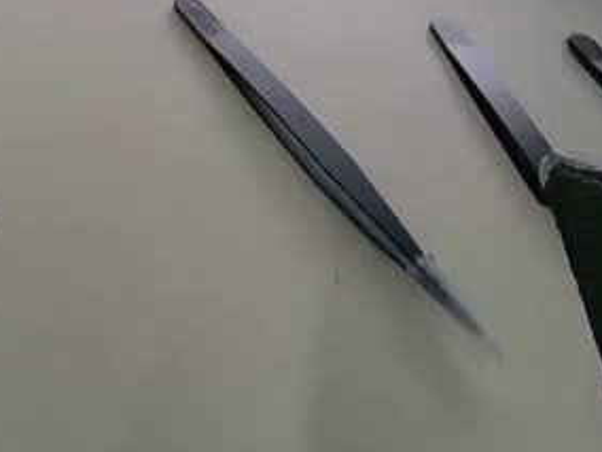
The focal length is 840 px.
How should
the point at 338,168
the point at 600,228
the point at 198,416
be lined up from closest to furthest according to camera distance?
the point at 600,228 → the point at 198,416 → the point at 338,168

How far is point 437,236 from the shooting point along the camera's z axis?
0.597 ft

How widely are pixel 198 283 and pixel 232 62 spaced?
0.065 metres

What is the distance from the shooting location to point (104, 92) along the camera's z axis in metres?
0.182

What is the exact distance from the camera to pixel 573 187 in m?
0.098

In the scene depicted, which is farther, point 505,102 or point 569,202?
point 505,102

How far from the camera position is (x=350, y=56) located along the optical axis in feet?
0.715

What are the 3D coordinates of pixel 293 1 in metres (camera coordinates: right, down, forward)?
(-0.002, -0.062, 0.228)

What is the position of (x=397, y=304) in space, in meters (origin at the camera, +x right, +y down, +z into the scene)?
(0.018, 0.014, 0.166)

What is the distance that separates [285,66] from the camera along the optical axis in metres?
0.207

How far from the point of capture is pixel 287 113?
0.191 metres

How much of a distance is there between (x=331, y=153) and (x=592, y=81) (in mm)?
97

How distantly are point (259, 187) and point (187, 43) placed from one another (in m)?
0.049

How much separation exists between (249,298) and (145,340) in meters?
0.022

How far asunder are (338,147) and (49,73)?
0.067 metres

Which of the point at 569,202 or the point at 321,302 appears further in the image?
the point at 321,302

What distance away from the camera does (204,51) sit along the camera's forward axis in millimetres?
202

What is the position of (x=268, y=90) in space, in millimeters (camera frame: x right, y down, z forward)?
(-8, -32, 194)

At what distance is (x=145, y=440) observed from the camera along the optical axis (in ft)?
0.429

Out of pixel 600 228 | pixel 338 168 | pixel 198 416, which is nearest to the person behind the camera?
pixel 600 228

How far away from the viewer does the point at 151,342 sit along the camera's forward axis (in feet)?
0.468

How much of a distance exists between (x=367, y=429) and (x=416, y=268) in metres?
0.039

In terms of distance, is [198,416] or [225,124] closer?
[198,416]
